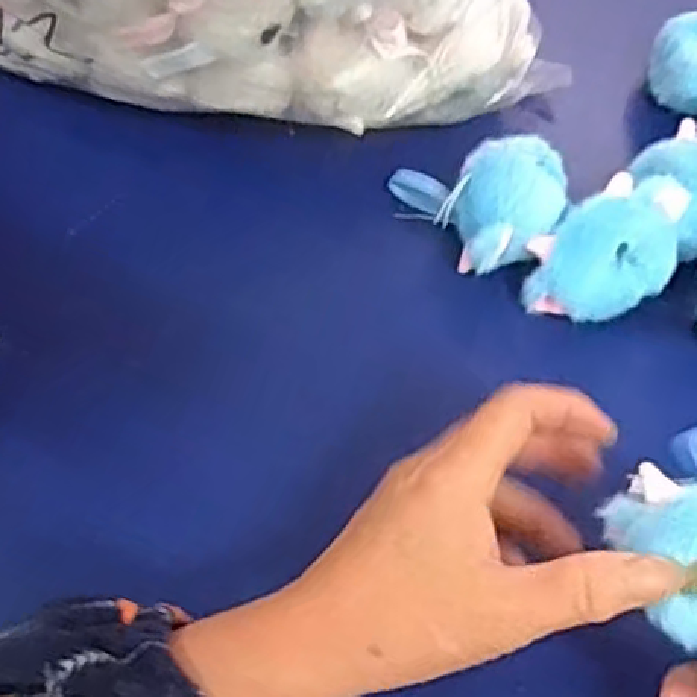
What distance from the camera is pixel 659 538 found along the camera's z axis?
0.292 meters

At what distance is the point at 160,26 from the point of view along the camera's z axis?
0.370m

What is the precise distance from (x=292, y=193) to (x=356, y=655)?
0.835 ft

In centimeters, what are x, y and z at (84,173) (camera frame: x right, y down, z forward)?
(-13.2, -8.7, 46.2)

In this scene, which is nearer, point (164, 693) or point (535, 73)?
point (164, 693)

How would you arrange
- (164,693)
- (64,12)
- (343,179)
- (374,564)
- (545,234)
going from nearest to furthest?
(164,693) < (374,564) < (64,12) < (545,234) < (343,179)

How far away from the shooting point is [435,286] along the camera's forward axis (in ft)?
1.444

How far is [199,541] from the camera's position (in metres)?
0.388

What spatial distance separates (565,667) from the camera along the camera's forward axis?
0.337 meters

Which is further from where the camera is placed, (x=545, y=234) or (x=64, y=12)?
(x=545, y=234)

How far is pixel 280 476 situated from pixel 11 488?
11.4cm

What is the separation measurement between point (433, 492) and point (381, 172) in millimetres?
215

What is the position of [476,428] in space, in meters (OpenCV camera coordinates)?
(0.042, 0.027, 0.308)

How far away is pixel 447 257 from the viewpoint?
0.446m

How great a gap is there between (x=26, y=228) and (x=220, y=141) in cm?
10.9

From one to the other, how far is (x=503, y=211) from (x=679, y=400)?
0.117m

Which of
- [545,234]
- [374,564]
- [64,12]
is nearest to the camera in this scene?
[374,564]

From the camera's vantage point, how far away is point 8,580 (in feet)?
1.201

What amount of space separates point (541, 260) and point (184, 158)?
0.606 ft

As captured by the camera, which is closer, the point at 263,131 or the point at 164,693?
the point at 164,693

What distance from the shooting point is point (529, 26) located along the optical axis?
482mm

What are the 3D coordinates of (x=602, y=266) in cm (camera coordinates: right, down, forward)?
(10.9, -3.5, 41.5)

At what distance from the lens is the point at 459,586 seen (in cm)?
28.3
